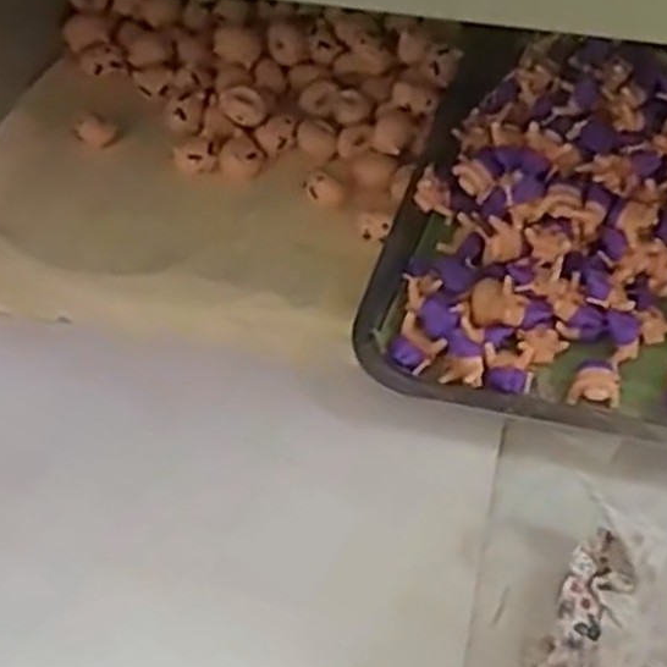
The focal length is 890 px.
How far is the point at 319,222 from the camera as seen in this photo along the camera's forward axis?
0.554 metres

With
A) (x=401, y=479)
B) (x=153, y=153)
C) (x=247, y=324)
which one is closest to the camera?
(x=401, y=479)

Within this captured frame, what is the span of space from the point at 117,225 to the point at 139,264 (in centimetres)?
3.3

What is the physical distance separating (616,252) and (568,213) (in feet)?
0.115

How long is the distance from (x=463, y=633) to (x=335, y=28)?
0.417 m

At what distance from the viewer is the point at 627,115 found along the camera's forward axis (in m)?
0.489

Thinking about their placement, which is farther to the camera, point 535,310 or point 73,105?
point 73,105

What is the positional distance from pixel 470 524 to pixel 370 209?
209 millimetres

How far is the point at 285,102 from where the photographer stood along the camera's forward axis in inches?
24.81

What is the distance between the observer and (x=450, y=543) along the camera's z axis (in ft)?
1.432

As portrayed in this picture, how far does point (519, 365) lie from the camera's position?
1.537 ft

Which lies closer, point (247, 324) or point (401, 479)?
point (401, 479)

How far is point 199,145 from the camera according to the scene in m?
0.594

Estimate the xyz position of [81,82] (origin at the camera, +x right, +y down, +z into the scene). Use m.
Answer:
(-0.165, -0.168, 0.643)

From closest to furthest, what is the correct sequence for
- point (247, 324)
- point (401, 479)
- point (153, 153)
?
point (401, 479), point (247, 324), point (153, 153)

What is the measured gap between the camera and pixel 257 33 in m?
0.633

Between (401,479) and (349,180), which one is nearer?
(401,479)

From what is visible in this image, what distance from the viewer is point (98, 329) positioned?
54.3 cm

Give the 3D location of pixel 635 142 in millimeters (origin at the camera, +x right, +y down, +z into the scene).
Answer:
(172, -109, 491)

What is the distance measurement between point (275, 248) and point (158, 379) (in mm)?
104

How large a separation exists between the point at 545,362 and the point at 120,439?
0.757 ft

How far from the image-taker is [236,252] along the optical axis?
56.2 centimetres

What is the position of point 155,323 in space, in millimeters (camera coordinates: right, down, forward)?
(-99, -6, 539)
